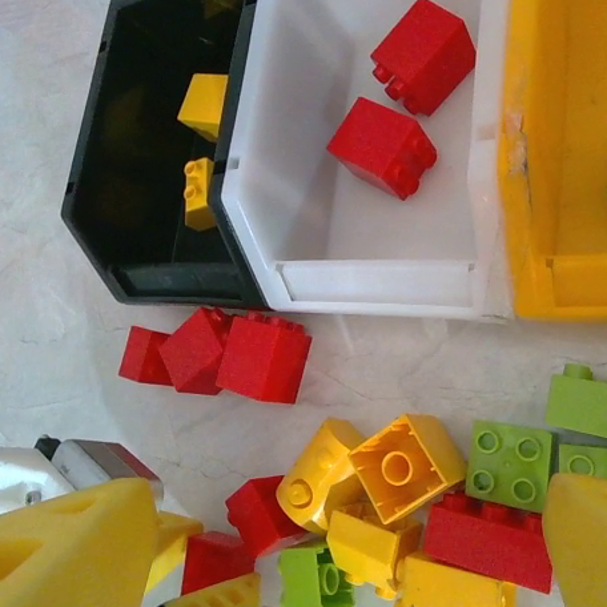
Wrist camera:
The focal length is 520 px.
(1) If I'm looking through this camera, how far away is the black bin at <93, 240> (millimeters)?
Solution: 303
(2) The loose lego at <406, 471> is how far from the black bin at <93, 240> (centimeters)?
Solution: 22.0
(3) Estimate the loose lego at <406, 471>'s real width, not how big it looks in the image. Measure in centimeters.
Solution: 4.4
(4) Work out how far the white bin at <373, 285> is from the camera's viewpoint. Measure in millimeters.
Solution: 233
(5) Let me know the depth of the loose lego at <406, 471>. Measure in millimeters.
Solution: 211
